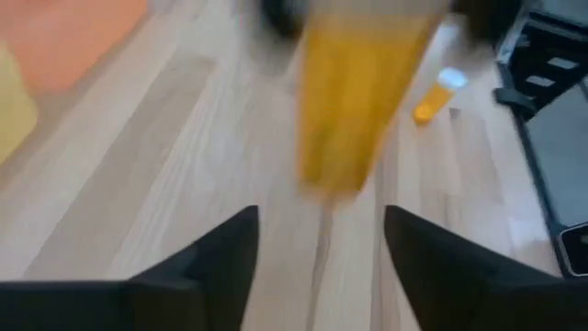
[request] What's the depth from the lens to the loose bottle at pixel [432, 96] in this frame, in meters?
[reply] 0.317 meters
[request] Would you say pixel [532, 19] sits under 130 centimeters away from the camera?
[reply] Yep
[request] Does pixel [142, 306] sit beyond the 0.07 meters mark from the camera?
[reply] Nope
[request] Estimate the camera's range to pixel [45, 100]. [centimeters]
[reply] 25.8 centimeters
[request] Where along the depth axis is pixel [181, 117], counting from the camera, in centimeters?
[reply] 27.8 centimeters
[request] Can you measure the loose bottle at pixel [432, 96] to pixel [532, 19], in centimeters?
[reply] 38.0 centimeters
